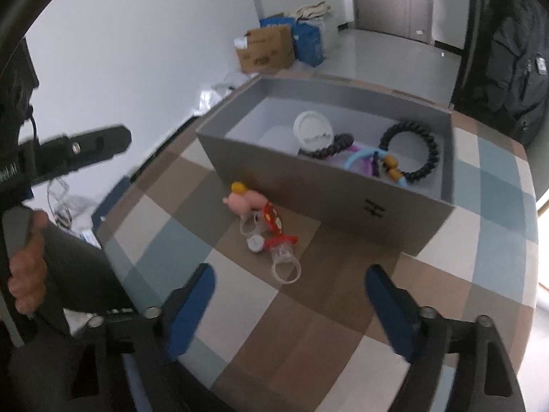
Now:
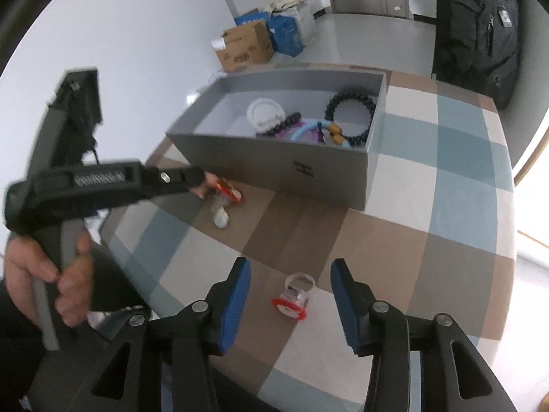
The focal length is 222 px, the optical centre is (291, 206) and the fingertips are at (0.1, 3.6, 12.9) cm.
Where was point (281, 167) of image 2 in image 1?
[343, 201]
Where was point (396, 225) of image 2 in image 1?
[443, 273]
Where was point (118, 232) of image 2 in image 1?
[117, 235]
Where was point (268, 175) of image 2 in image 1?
[320, 204]
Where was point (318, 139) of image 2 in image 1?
[372, 171]
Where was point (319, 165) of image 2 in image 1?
[394, 209]
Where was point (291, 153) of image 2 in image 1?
[363, 189]
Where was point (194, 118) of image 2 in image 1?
[228, 119]
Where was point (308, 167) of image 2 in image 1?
[380, 208]
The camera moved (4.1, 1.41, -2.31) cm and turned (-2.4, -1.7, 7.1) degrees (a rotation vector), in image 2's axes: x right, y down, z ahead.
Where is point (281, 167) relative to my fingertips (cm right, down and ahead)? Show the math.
In image 1: (343, 201)
Lens distortion: small
Corrected for the turn = (343, 201) rotated by (2.4, 1.7, -7.1) degrees = (349, 185)
Disparity in x = 349 - 281 = 68 px
Pixels from centre = 349 - 291 = 58 px
Depth = (focal length · move right - pixels from centre · move ahead) / disparity = (222 · 4.1 - 58 · (-2.31)) / 68 = (910.2 - (-133.98)) / 68 = 1044.18 / 68 = 15.4 cm
Right of the camera = (x - centre x) · depth / focal length = (281 - 291) · 15.4 / 222 = -0.7 cm
Down from the camera = (y - centre y) · depth / focal length = (167 - 206) · 15.4 / 222 = -2.7 cm
Offset = (right, down, depth) - fingertips = (-0.7, -2.7, 15.4) - (0.1, 3.6, 12.9) = (-0.8, -6.3, 2.5) cm
Would closing now pinch that exact spot? no
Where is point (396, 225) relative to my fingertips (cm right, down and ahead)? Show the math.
In image 1: (443, 273)
Lens distortion: too large to triangulate
Estimated depth ≈ 14.4 cm
Right of the camera ≈ 7.5 cm
Down from the camera ≈ 1.4 cm
Offset = (right, down, depth) - fingertips = (7.5, 1.4, 14.4) - (0.1, 3.6, 12.9) = (7.4, -2.2, 1.5) cm
Would closing now pinch that exact spot? no
